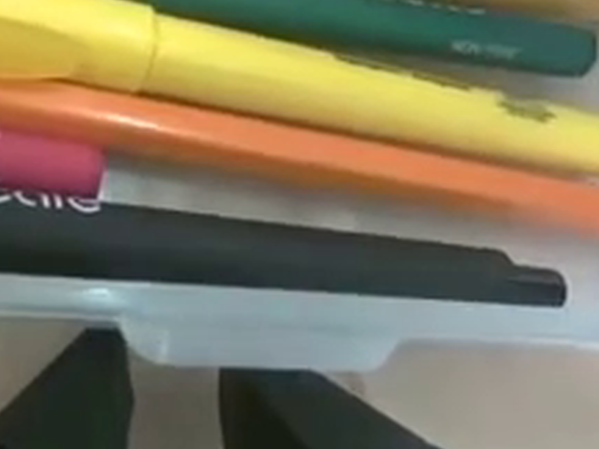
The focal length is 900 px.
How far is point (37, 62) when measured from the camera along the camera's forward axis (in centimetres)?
10.7

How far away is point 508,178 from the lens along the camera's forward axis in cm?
13.7

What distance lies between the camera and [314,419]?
82 millimetres

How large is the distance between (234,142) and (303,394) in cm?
4.2

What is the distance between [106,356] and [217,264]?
0.02 metres

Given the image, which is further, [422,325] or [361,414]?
[422,325]

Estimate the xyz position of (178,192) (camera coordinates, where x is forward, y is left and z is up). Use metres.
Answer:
(0.121, 0.016, 0.004)

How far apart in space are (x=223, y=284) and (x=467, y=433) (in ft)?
0.14

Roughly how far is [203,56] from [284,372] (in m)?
0.04

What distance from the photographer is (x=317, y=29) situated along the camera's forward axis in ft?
0.42

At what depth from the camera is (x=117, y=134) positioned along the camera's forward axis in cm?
11.3

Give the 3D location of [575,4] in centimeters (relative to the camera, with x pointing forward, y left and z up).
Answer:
(14.3, -3.9, 3.2)

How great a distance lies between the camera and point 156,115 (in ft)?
0.38

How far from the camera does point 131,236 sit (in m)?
0.11

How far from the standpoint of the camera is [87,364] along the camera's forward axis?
9.0cm

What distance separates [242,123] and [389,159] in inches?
0.84

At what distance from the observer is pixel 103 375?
88mm

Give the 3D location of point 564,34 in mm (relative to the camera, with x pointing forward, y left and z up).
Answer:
(143, -37, 28)

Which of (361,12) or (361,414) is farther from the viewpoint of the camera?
(361,12)
